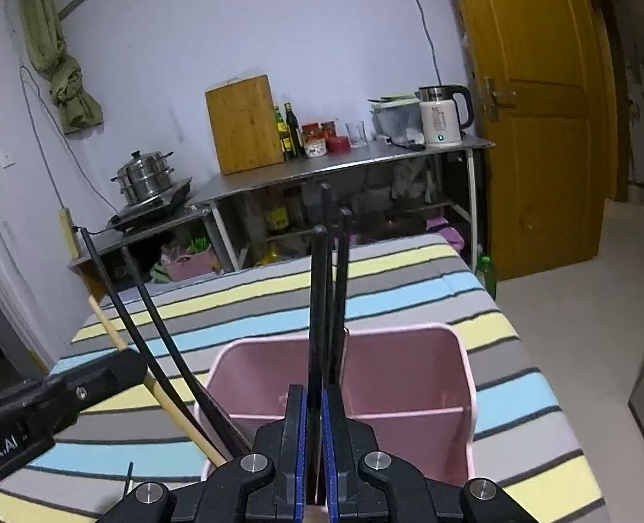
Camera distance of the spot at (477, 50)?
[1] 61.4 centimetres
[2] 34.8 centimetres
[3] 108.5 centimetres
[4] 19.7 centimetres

[3]

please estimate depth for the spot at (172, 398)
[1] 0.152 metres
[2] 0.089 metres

[1]

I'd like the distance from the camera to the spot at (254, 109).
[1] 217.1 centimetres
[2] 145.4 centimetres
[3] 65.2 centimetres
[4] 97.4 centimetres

[2]

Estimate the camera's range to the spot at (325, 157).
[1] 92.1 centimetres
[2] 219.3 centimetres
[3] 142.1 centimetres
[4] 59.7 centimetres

[3]

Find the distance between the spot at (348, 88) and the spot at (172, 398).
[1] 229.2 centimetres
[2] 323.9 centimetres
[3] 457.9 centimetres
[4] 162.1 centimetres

[4]

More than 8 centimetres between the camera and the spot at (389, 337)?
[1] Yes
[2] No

[1]

